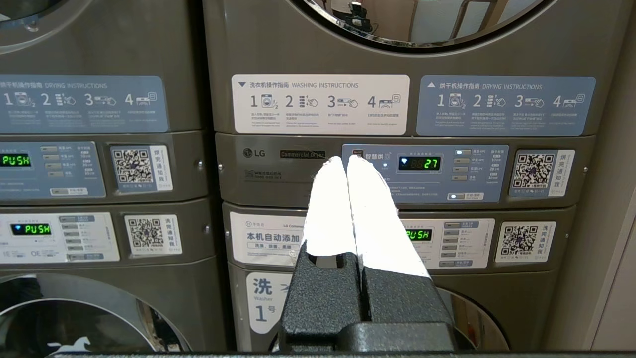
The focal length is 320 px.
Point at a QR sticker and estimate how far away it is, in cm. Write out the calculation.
Position in the image: (533, 164)
Edge pixels: (532, 188), (533, 153)
Size in the image = √((533 - 532)² + (188 - 153)²) = 35 px
Real size ≈ 6.2 cm
Depth = focal length × real size / size in the image = 320 × 6.2 / 35 = 56.7 cm
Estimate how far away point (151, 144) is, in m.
0.566
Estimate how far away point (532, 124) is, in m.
0.526
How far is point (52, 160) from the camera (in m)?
0.560
